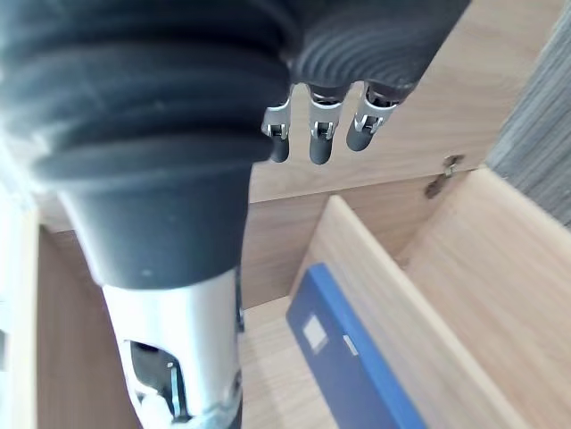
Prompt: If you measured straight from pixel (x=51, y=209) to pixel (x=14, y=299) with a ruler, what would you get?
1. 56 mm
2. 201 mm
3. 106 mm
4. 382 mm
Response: 3

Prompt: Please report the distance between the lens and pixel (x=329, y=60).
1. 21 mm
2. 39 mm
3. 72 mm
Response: 3

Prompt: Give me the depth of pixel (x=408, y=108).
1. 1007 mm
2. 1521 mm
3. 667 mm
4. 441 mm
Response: 4

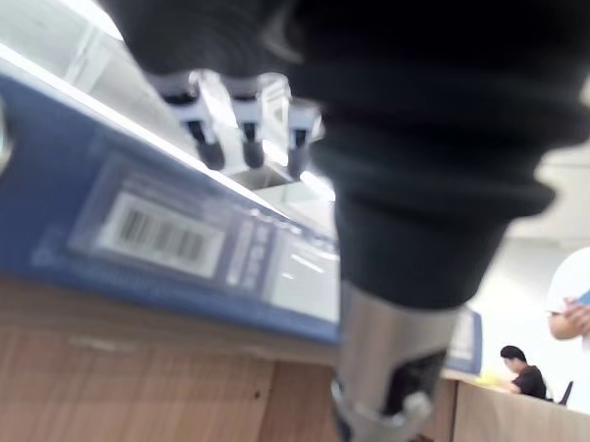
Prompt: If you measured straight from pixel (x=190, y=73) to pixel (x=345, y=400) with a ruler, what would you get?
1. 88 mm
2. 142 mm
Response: 1

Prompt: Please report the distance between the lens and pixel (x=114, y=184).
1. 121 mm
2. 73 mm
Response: 2

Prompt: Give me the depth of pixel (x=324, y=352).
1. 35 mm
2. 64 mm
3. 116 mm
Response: 3

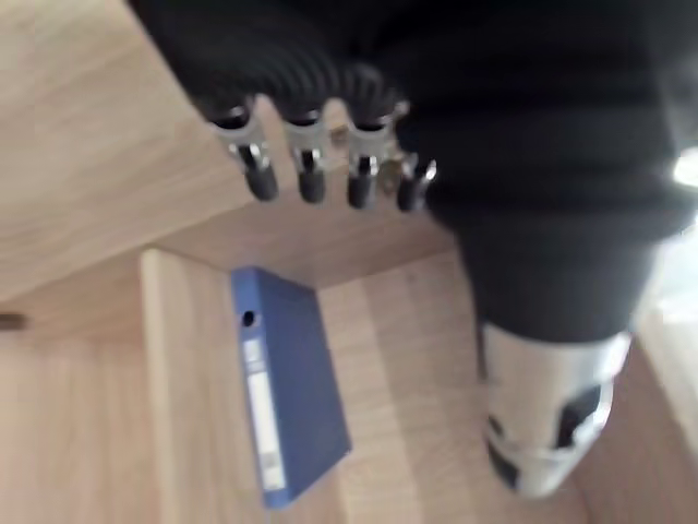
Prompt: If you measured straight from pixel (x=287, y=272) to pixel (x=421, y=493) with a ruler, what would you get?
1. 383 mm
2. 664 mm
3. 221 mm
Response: 1

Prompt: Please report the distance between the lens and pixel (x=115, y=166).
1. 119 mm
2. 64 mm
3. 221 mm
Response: 3

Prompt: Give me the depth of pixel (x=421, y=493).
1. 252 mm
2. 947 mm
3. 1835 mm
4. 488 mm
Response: 4

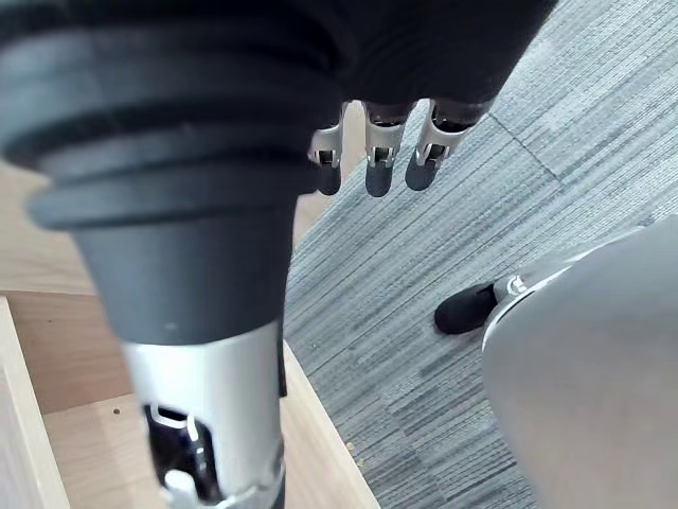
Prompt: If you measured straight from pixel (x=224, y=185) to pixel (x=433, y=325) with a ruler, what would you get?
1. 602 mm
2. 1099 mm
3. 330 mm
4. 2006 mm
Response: 1

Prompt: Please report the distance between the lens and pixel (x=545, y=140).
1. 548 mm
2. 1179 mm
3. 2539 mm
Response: 1

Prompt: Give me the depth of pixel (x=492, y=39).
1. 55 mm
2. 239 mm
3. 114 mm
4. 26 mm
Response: 1

